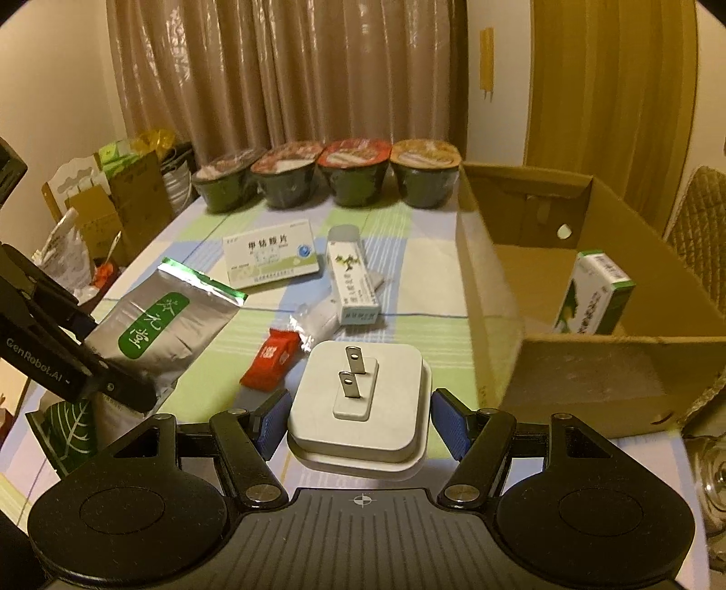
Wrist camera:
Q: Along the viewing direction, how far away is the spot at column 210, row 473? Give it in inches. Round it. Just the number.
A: 9
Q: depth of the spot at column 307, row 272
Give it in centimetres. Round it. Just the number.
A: 44
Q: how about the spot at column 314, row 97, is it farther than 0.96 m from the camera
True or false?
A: True
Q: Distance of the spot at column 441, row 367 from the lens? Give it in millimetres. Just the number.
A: 329
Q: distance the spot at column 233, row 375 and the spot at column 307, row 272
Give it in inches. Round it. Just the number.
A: 7
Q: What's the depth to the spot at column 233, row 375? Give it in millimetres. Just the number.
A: 336
